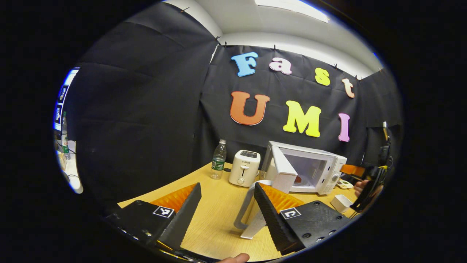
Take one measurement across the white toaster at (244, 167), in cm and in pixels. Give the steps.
Physical span ≈ 11.4 cm
Opposite edges: (232, 165), (258, 171)
Span in the image = √((258 − 232)² + (171 − 165)²) = 27 px
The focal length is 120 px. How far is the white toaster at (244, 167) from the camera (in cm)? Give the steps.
Distance from the camera = focal length × physical span / span in the image = 120 × 11.4 / 27 = 50.7 cm
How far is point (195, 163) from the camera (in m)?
0.92
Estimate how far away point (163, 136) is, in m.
0.69
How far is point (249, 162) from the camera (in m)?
0.47
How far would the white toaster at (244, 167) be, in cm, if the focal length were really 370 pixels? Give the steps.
Distance from the camera = focal length × physical span / span in the image = 370 × 11.4 / 27 = 156.2 cm
